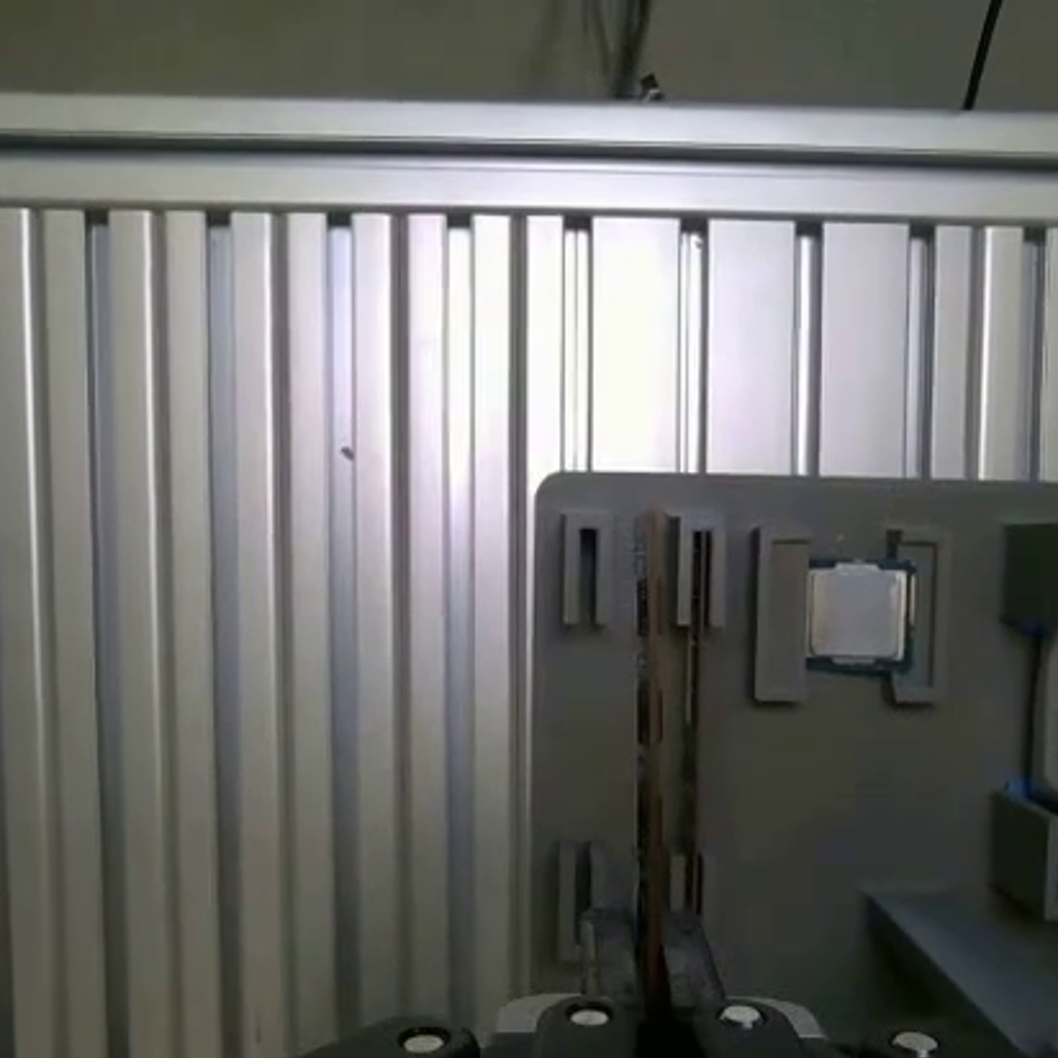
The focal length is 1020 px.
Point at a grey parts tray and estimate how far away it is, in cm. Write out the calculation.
Position in the image: (838, 781)
Edges: (825, 1023), (837, 481)
Span in the image = √((837 - 825)² + (1023 - 481)²) = 542 px
True span ≈ 18.7 cm
Depth = focal length × true span / span in the image = 1020 × 18.7 / 542 = 35.2 cm
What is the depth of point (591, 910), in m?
0.34
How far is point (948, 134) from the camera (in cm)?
34.0
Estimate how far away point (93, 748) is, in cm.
34.0
